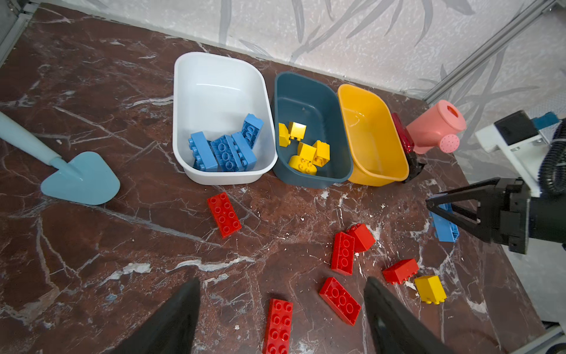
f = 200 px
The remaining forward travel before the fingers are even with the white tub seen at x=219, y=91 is 40.2 cm.
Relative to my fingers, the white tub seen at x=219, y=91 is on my left.
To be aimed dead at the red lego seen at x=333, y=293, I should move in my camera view down.
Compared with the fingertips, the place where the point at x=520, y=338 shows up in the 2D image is lower.
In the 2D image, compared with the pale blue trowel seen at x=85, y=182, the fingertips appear lower.
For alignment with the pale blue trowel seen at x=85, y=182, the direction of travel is left.
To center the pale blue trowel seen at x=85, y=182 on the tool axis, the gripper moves 27.5 cm left and 4.5 cm down.
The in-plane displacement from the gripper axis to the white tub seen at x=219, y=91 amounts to 13.0 cm left and 4.8 cm up.
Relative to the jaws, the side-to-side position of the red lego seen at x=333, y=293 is 8.8 cm right.
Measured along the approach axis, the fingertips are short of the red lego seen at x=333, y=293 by 15.1 cm.
